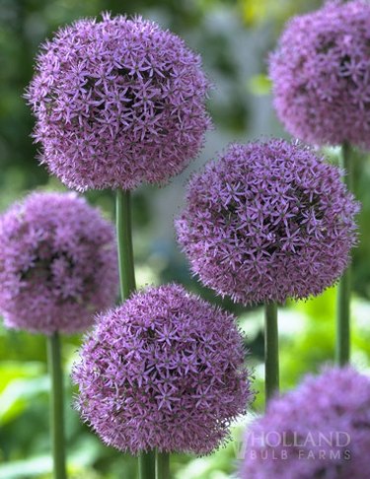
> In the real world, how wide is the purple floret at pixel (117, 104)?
10.7 cm
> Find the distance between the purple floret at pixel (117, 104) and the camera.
75.0 cm
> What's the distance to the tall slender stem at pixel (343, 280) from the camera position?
92.7 cm
